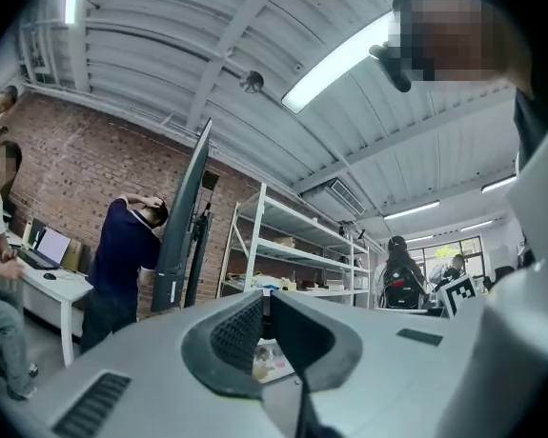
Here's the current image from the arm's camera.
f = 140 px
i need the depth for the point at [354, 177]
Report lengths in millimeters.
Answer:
2328 millimeters
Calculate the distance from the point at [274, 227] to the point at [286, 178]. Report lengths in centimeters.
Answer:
105.9 centimeters
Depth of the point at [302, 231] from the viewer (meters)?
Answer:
2.121 meters
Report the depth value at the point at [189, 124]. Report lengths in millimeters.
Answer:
1484 millimeters
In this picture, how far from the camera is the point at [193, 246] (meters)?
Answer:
1.417 meters
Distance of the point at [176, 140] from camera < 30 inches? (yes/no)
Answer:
no
